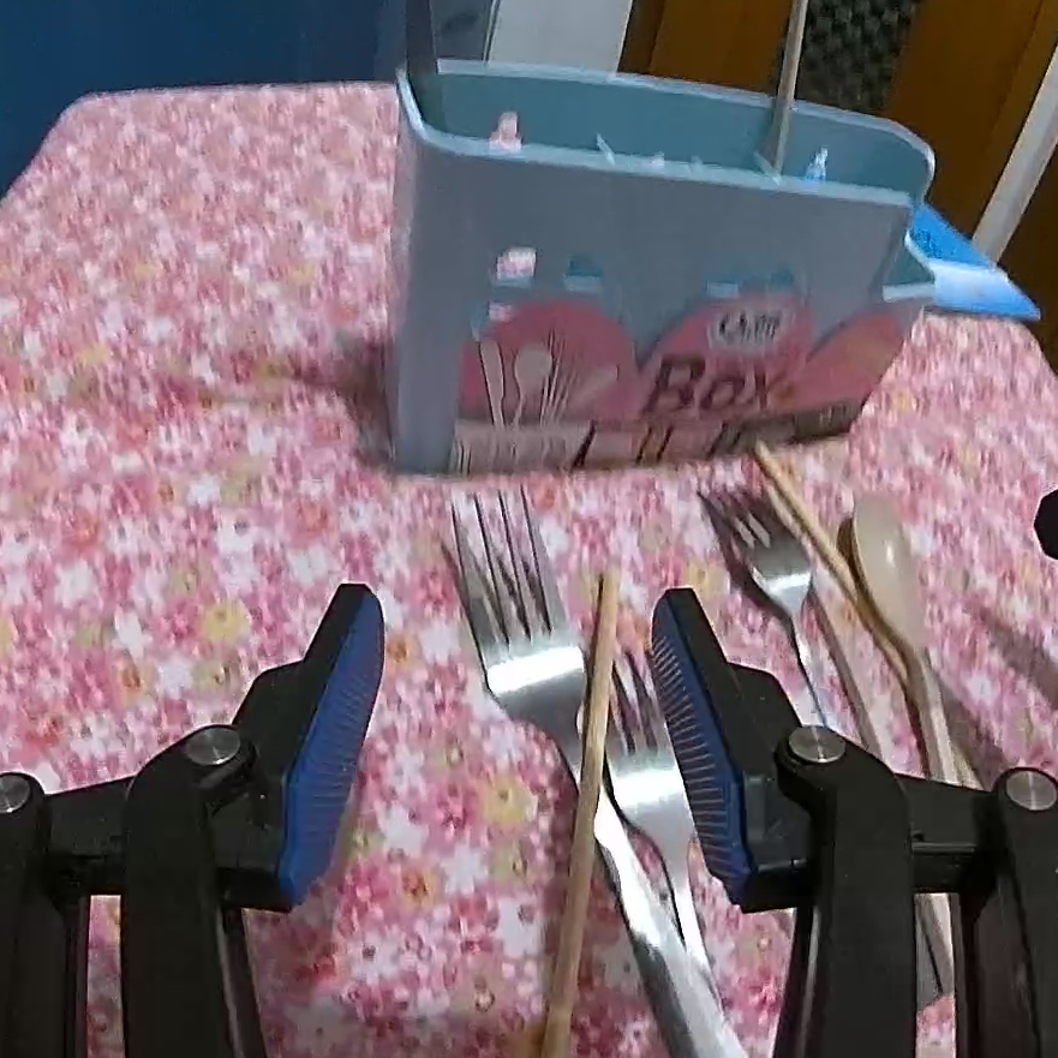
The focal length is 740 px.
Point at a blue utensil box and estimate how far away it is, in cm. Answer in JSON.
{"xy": [639, 316], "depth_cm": 20.1}
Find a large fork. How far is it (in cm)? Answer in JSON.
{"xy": [519, 628], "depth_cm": 19.3}
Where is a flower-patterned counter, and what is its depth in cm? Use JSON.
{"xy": [111, 388], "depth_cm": 23.2}
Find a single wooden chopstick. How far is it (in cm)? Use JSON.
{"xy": [585, 808], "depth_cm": 15.8}
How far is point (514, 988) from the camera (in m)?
0.125
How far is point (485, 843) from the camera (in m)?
0.151
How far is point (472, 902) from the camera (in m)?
0.139
